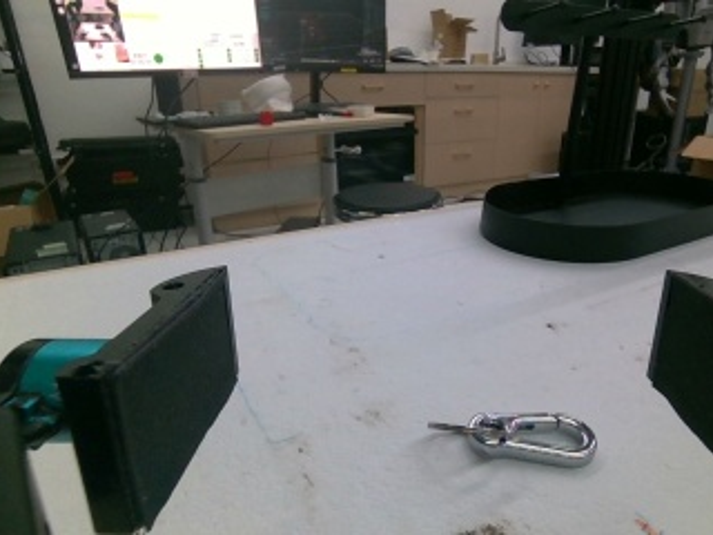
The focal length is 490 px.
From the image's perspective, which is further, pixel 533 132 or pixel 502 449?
pixel 533 132

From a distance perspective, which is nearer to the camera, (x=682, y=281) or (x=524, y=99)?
(x=682, y=281)

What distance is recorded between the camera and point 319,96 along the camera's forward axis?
80.43 inches

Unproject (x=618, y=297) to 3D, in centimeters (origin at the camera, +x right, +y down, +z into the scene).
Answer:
(17.3, 2.0, 30.5)

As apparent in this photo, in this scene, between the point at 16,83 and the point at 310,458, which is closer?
the point at 310,458

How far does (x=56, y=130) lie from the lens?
2578 mm

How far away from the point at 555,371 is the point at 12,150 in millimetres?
2846

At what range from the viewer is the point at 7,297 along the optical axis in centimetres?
34.3

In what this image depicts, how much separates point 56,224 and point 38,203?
0.813m

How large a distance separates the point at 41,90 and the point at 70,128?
0.203 meters

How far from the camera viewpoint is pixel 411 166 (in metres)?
2.879

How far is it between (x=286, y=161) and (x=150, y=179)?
68.6 cm

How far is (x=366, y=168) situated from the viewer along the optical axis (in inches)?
109.11

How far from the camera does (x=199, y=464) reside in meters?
0.187

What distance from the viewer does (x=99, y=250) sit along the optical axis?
59.83 inches

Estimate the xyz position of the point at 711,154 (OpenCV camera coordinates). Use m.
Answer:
(1.454, -0.461, 1.856)

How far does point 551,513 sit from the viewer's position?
155 millimetres

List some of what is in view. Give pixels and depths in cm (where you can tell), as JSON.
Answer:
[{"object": "silver carabiner clip", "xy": [529, 435], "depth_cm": 19.0}, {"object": "black oval tray", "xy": [613, 219]}]
